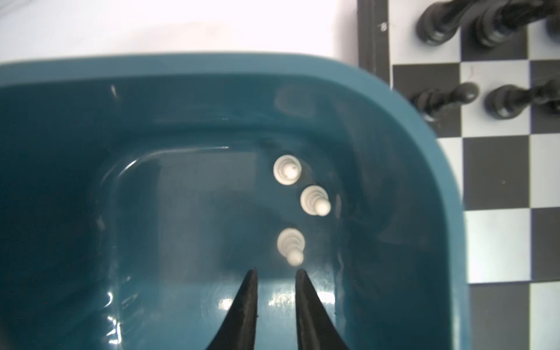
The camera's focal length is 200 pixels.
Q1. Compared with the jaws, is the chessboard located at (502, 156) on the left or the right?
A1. Right!

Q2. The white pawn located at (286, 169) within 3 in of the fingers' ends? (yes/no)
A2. yes

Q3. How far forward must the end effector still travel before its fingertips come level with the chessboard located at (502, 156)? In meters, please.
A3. About 0.031 m along the axis.

